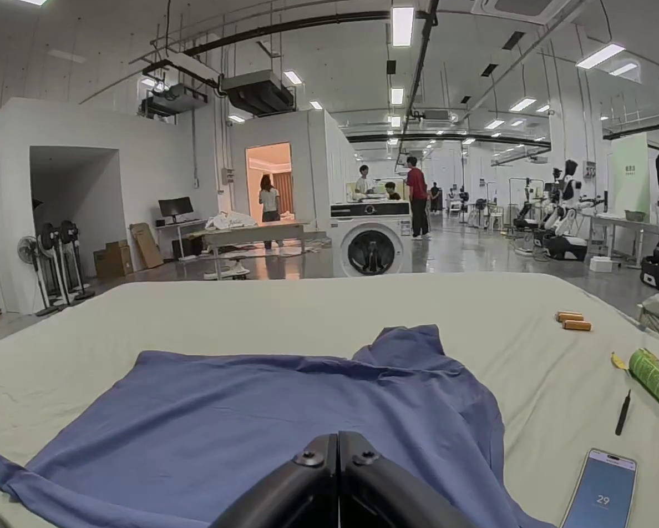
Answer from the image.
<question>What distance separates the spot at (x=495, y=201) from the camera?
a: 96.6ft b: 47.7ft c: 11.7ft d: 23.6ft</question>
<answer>d</answer>
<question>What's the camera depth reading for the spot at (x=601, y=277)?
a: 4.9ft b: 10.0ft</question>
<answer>b</answer>
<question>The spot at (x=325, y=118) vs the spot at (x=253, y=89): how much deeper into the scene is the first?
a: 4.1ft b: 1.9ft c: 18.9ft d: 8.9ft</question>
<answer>a</answer>
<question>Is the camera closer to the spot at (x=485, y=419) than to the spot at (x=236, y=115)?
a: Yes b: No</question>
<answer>a</answer>
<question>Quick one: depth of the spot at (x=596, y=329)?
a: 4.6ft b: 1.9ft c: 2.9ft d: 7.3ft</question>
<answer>b</answer>
